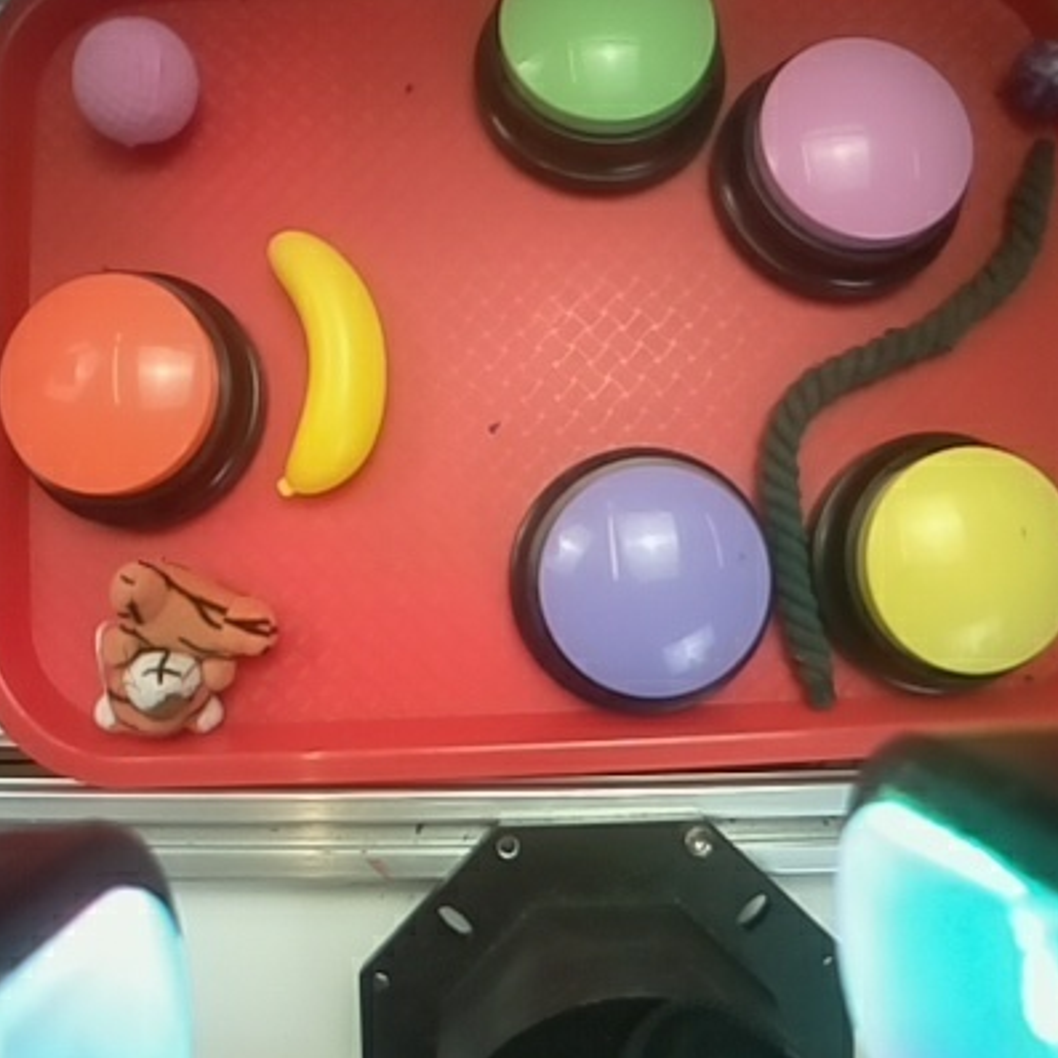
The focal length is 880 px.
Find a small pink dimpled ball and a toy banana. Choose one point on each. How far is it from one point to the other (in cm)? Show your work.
Small pink dimpled ball: at (134, 75), depth ≈ 28.3 cm
Toy banana: at (329, 363), depth ≈ 28.4 cm
Gap in the image plane ≈ 11.9 cm
Depth gap = 28.4 - 28.3 = 0.1 cm
Straight-line distance = √(gap in the image plane² + depth gap²) = √(11.9² + 0.1²) = 11.9 cm
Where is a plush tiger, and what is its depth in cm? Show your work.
Location: (179, 648)
Edges: (158, 736), (202, 579)
Size in pixels = √((202 - 158)² + (736 - 579)²) = 163 px
Actual size ≈ 5.2 cm
Depth = focal length × actual size / size in pixels = 880 × 5.2 / 163 = 28.1 cm
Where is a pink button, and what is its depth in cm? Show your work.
Location: (864, 147)
Edges: (776, 76), (950, 212)
Size in pixels = √((950 - 776)² + (212 - 76)²) = 221 px
Actual size ≈ 7.1 cm
Depth = focal length × actual size / size in pixels = 880 × 7.1 / 221 = 28.3 cm
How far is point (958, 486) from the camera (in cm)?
27.2
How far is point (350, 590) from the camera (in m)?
0.29
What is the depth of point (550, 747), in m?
0.28
